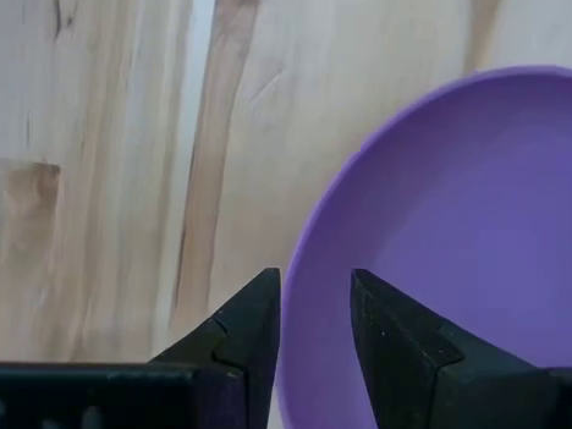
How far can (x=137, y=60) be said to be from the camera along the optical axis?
0.14m

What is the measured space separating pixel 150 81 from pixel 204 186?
4.3 cm

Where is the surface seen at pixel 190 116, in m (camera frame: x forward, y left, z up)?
(0.148, 0.036, 0.037)

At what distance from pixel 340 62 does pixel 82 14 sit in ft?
0.32

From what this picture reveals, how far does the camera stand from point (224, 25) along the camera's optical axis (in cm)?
14.8

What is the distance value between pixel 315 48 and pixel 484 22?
0.255 ft

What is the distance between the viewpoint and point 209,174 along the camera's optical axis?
0.496 ft

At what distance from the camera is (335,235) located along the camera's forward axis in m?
0.15

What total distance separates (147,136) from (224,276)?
6.0 cm

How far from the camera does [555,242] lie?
18.1cm

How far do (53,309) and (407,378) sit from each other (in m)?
0.13

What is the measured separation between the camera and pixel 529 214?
0.582 feet

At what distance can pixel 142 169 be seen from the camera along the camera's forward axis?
0.479 ft

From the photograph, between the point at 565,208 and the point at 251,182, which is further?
the point at 565,208

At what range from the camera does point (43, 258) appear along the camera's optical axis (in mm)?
141

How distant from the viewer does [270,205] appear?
15.7 cm

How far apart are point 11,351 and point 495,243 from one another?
199 mm

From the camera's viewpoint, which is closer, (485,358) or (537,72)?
(485,358)

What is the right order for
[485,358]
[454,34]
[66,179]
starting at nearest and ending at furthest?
[485,358], [66,179], [454,34]

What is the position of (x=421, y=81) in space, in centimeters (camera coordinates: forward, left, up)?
(16.7, -5.7, 5.6)

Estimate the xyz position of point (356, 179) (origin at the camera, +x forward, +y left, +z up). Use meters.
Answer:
(0.151, -0.027, 0.013)

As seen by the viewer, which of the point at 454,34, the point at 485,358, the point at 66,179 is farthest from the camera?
the point at 454,34

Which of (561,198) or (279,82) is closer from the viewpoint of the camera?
(279,82)
